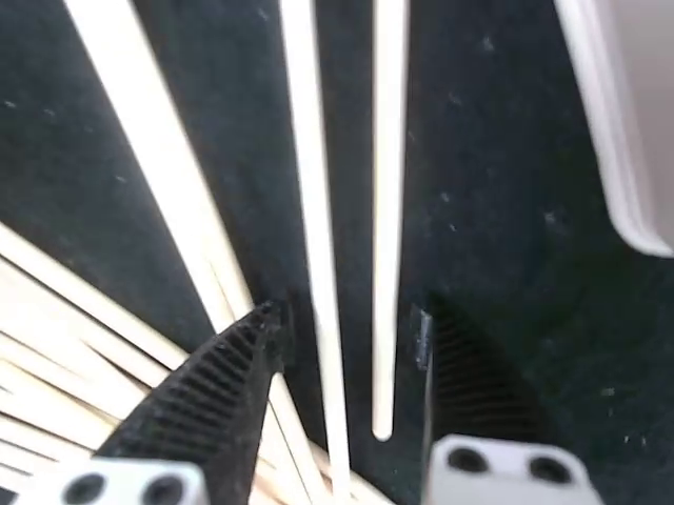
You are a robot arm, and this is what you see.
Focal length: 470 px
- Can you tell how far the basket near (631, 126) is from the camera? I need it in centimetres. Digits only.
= 10.1
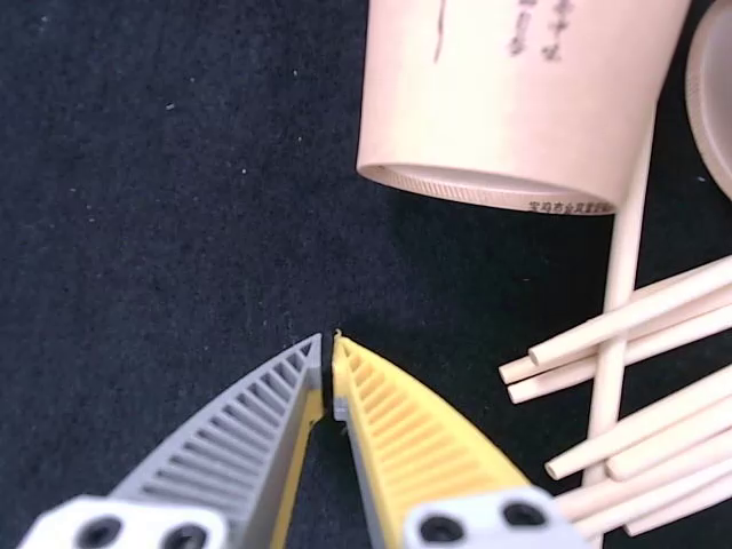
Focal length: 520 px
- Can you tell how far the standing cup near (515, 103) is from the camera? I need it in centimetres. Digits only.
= 9.9
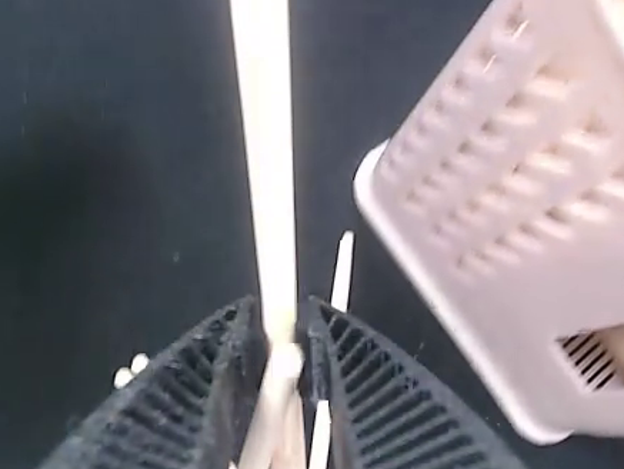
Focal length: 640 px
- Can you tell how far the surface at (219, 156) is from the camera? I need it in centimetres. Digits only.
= 27.1
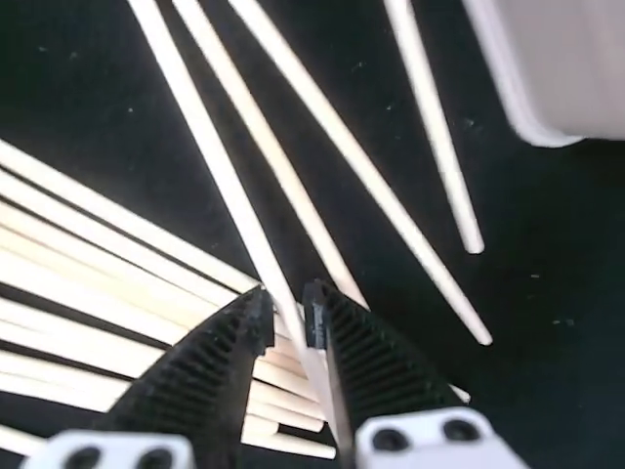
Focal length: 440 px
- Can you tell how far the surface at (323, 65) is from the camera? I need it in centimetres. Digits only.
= 13.0
